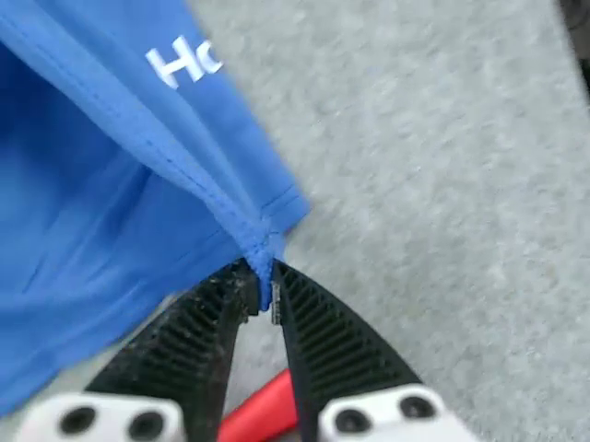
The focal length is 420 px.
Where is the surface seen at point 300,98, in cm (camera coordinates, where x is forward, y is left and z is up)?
(21.7, -0.6, 6.1)

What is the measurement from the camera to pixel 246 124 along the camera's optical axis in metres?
0.204

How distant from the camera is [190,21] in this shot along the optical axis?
193 mm

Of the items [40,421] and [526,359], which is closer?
[40,421]

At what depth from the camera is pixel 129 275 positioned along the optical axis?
0.637ft

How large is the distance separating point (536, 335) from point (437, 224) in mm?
113

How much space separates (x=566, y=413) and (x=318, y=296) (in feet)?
0.960

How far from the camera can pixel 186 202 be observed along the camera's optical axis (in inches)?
7.66

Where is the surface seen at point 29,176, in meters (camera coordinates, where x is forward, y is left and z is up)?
(0.177, 0.109, 0.017)

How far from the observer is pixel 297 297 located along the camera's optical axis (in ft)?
0.377

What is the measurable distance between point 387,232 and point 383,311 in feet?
0.156

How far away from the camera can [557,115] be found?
0.263 metres

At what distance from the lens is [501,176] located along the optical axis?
25.8 cm

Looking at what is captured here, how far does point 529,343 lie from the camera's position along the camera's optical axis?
281mm

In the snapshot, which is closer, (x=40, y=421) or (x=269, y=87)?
(x=40, y=421)

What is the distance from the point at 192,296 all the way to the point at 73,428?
0.141 feet

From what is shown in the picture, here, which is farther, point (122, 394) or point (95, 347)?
point (95, 347)

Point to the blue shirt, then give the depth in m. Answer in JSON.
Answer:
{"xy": [111, 184], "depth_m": 0.185}
